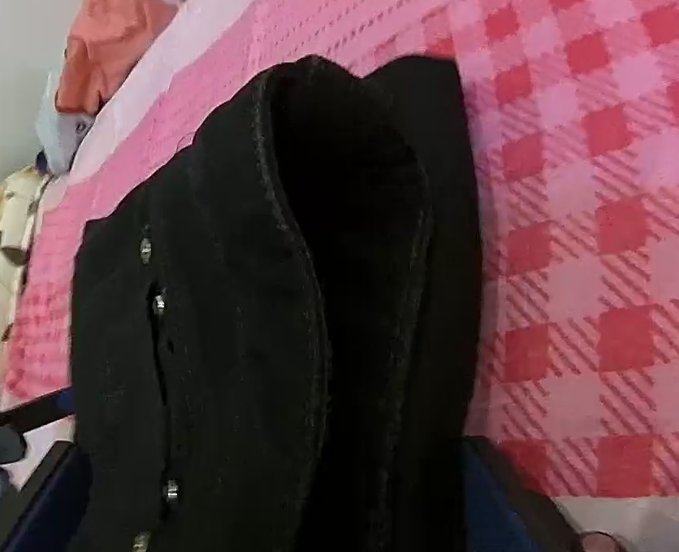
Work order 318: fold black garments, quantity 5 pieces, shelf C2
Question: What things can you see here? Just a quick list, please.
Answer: Black fabric item, pink checked sheet, orange-pink cloth-like item, gripper parts, pale wall

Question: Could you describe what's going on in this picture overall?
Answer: A black fabric item with small metallic fasteners lies on a patterned cloth, with dark gripper parts showing along the lower edge of the picture. Behind it, a few more items, including something orange-pink, sit near a pale wall.

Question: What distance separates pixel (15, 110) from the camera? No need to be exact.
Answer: 33 inches

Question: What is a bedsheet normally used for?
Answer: It is used to cover a mattress so there is a clean, comfortable surface to lie on.

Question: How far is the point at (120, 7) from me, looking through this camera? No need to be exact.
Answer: 19 inches

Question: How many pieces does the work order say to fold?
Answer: The work order says to fold 5 pieces.

